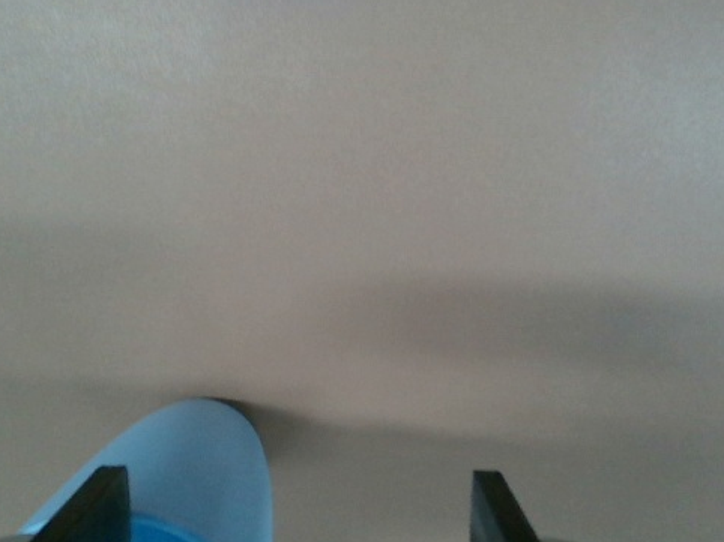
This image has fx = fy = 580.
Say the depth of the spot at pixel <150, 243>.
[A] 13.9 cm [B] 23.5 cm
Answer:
[B]
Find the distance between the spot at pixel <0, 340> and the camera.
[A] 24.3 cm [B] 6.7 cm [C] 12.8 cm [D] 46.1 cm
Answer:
[A]
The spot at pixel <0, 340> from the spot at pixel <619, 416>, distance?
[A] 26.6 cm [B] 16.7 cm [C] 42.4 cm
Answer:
[A]
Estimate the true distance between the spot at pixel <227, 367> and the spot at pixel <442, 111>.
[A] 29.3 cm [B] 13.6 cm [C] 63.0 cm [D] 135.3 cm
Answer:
[B]
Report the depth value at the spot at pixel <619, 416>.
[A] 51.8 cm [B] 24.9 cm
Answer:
[B]
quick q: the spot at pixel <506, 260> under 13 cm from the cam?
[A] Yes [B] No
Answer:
[B]
